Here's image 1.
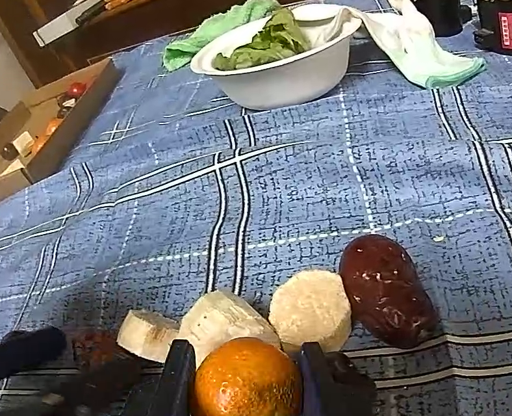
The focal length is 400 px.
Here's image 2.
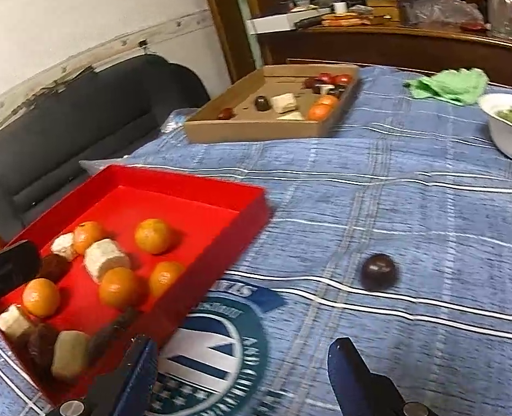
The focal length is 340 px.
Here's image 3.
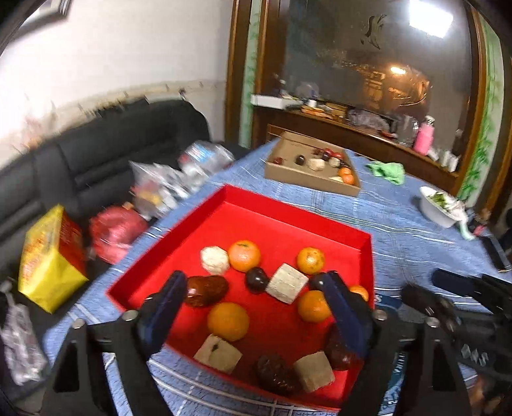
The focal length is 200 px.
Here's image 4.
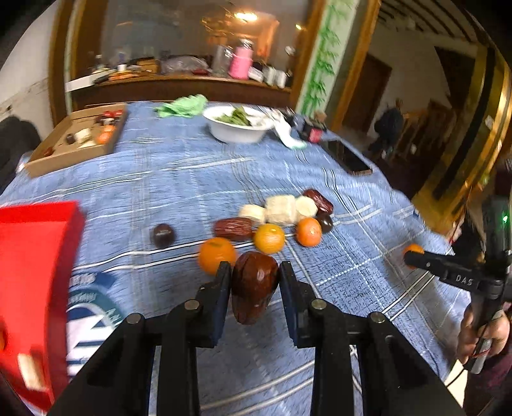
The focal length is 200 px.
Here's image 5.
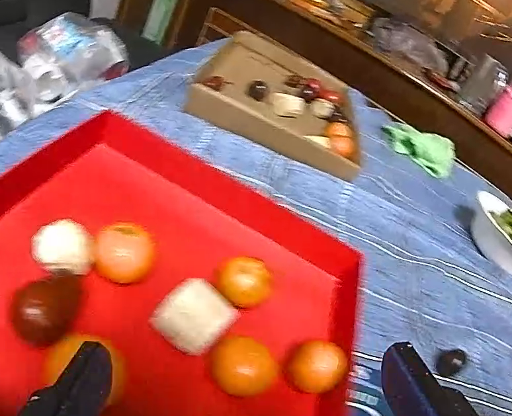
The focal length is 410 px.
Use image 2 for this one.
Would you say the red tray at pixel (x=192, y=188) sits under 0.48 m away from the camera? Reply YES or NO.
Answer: YES.
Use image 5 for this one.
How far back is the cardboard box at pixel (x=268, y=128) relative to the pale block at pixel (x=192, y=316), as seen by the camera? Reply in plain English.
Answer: 0.209 m.
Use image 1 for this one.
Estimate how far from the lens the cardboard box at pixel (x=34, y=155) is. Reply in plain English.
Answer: Maybe 0.407 m.
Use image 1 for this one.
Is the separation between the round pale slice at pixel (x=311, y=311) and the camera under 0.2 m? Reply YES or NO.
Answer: YES.
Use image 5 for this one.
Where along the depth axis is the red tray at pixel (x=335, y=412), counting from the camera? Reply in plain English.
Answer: Depth: 0.199 m.
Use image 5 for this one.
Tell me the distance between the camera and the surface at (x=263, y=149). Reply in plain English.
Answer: The surface at (x=263, y=149) sits about 0.422 m away.
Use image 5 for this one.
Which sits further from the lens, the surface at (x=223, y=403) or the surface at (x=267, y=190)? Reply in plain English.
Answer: the surface at (x=267, y=190)
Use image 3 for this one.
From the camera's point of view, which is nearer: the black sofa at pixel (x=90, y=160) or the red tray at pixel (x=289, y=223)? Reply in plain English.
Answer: The red tray is closer.
